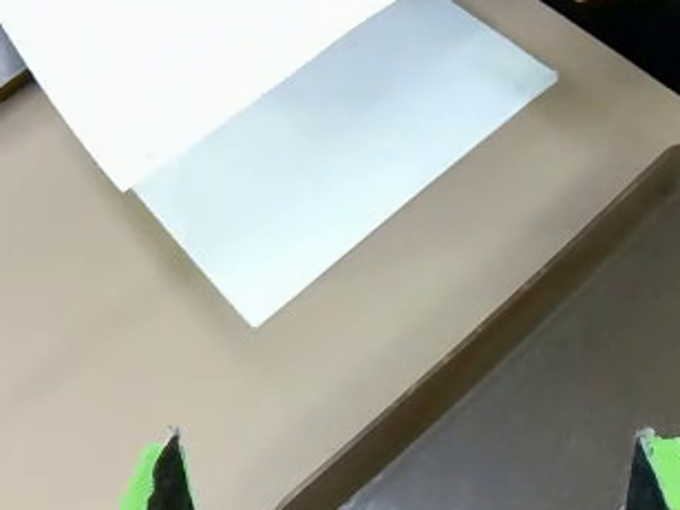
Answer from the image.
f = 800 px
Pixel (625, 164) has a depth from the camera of 51.7 cm.
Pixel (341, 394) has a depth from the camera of 47.7 cm.
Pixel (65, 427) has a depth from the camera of 49.5 cm.
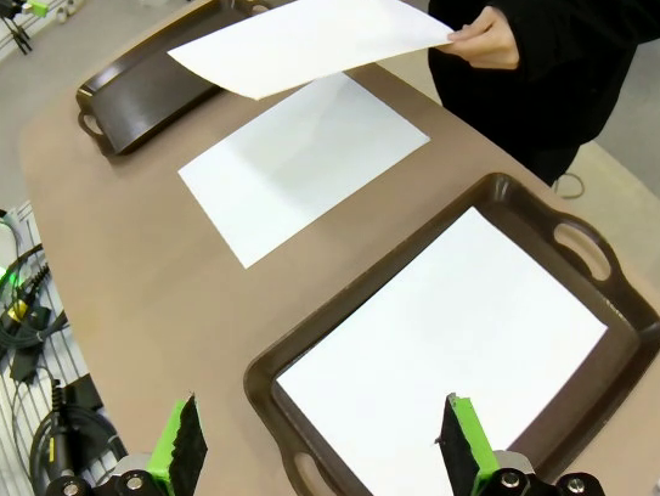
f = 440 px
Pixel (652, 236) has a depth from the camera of 126.5 cm.
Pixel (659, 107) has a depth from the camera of 149.1 cm.
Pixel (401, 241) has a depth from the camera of 49.2 cm.
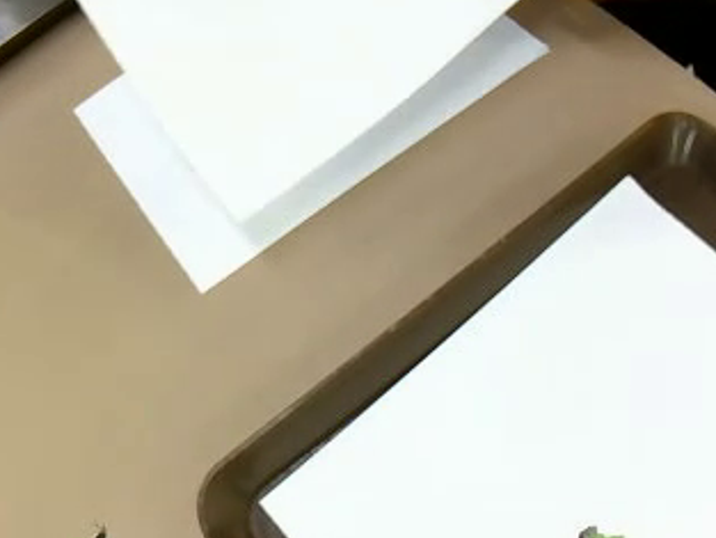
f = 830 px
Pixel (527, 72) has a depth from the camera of 54.0 cm.
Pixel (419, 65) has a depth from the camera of 48.6 cm.
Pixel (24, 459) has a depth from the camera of 48.9 cm.
